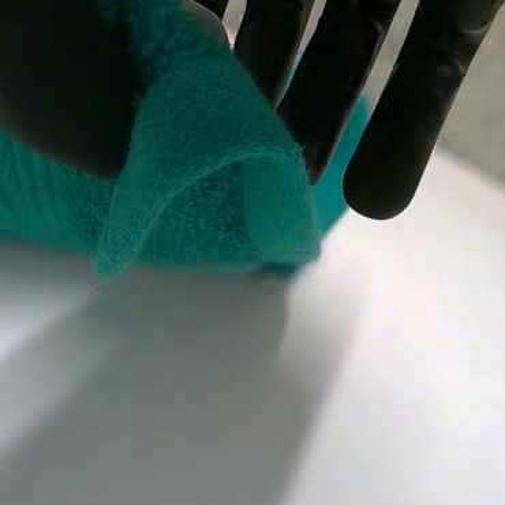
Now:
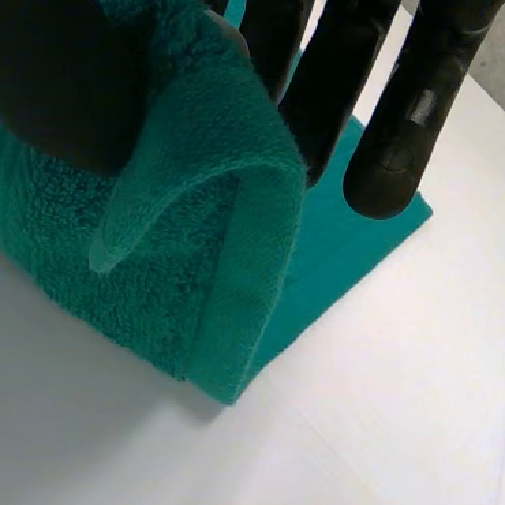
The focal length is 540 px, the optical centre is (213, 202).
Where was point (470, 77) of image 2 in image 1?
out of view
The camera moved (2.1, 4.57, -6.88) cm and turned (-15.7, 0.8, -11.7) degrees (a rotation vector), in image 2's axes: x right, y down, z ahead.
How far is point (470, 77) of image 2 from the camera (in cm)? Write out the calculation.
In image 1: out of view, so can't triangulate
Estimated depth ≈ 62.1 cm
